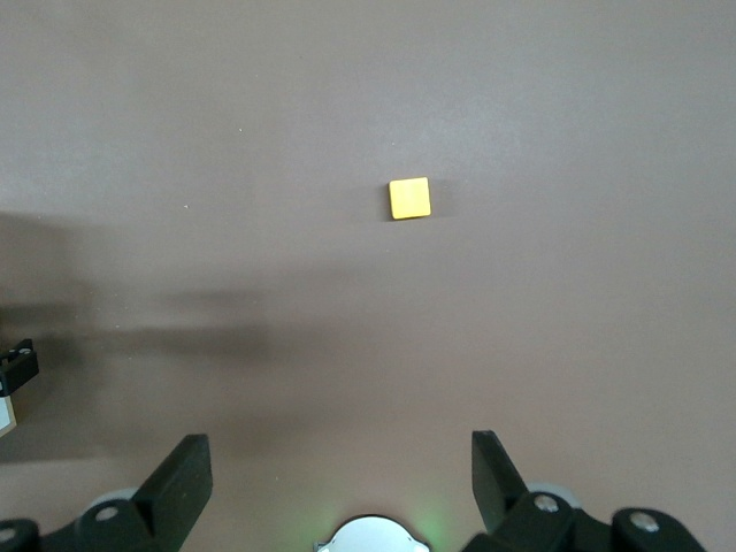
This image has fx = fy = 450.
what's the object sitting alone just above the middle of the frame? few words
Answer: A small yellow block
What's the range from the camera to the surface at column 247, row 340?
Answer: The surface at column 247, row 340 has a depth from the camera of 684 mm.
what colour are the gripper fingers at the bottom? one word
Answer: Black
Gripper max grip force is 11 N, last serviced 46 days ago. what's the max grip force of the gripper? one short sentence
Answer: The gripper's max grip force is 11 N.
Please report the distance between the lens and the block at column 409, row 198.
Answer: The camera's distance to the block at column 409, row 198 comes out to 598 mm.
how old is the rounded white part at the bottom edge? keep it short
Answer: Can't tell from the photo
